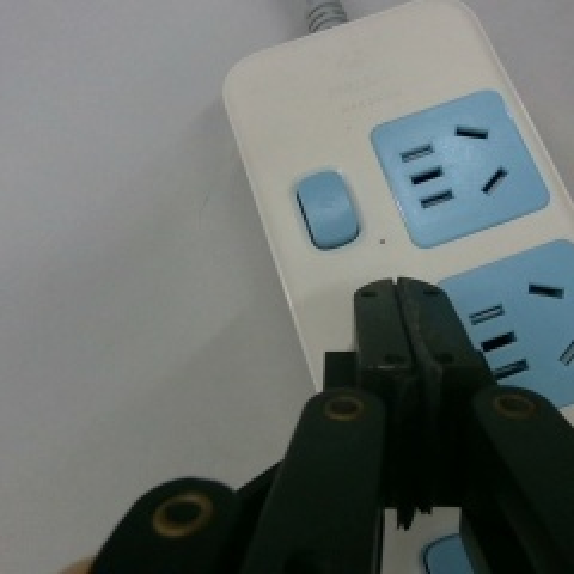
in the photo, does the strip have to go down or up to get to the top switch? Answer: down
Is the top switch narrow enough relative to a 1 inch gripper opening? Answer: yes
